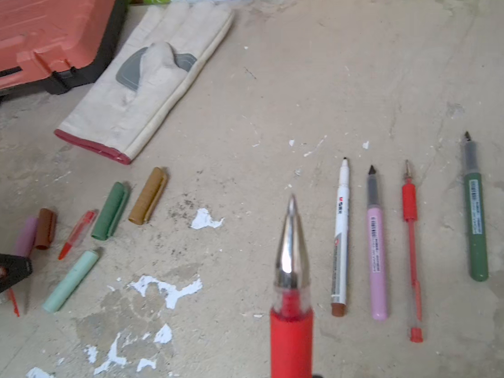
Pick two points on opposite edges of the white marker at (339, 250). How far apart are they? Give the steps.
Real size: about 12.7 cm
Edge pixels: (337, 316), (344, 158)
Apparent size = sqrt((344 - 337)^2 + (316 - 158)^2) = 158 px
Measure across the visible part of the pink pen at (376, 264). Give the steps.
Real size: about 12.1 cm
Edge pixels: (372, 165), (379, 320)
Apparent size = sqrt((379 - 372)^2 + (320 - 165)^2) = 155 px
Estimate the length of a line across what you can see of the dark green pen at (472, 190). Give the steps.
Real size: about 11.9 cm
Edge pixels: (469, 133), (479, 281)
Apparent size = sqrt((479 - 469)^2 + (281 - 133)^2) = 148 px
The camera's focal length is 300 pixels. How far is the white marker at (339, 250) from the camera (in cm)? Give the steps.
Distance = focal length * real size / apparent size = 300 * 12.7 / 158 = 24.1 cm
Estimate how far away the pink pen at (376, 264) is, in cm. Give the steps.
Distance = focal length * real size / apparent size = 300 * 12.1 / 155 = 23.4 cm
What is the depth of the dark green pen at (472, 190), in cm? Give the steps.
Distance = focal length * real size / apparent size = 300 * 11.9 / 148 = 24.1 cm
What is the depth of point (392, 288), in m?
0.22
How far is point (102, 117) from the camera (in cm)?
36.3
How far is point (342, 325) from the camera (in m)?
0.22
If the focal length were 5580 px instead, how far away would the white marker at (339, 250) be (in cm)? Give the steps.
Distance = focal length * real size / apparent size = 5580 * 12.7 / 158 = 448.5 cm
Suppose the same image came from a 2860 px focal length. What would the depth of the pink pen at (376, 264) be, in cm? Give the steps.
Distance = focal length * real size / apparent size = 2860 * 12.1 / 155 = 223.3 cm
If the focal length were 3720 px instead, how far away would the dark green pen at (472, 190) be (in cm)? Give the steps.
Distance = focal length * real size / apparent size = 3720 * 11.9 / 148 = 299.1 cm
